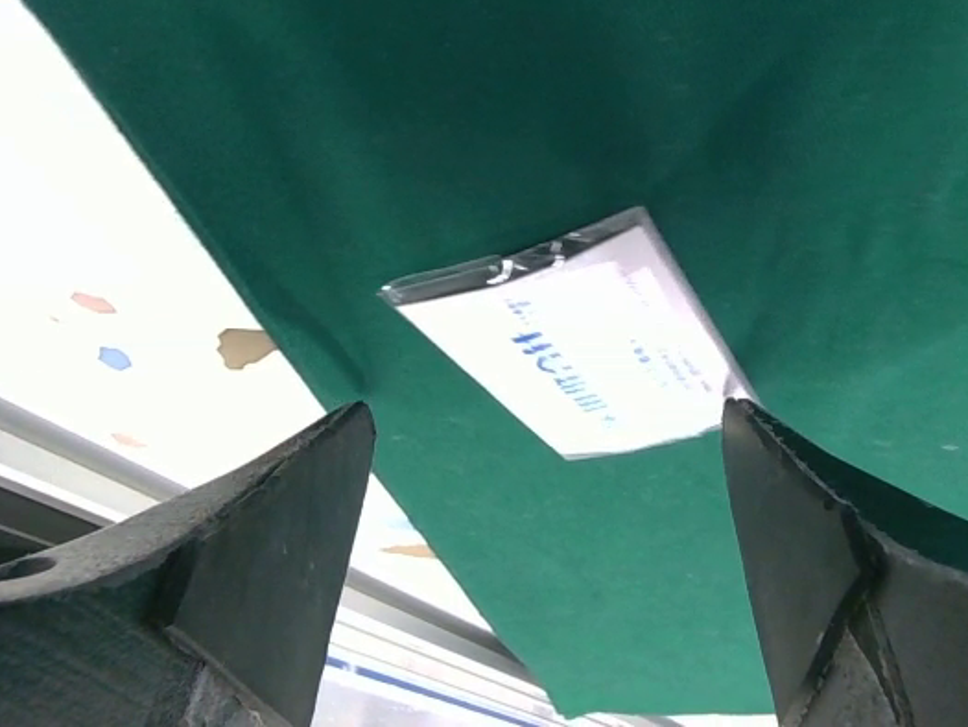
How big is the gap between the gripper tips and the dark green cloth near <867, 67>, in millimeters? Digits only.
89
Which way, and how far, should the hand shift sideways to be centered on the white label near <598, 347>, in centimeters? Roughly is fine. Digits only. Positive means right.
+1
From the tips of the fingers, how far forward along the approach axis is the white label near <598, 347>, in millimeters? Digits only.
5
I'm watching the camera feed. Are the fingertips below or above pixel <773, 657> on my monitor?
above
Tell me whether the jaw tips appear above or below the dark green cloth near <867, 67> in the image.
below
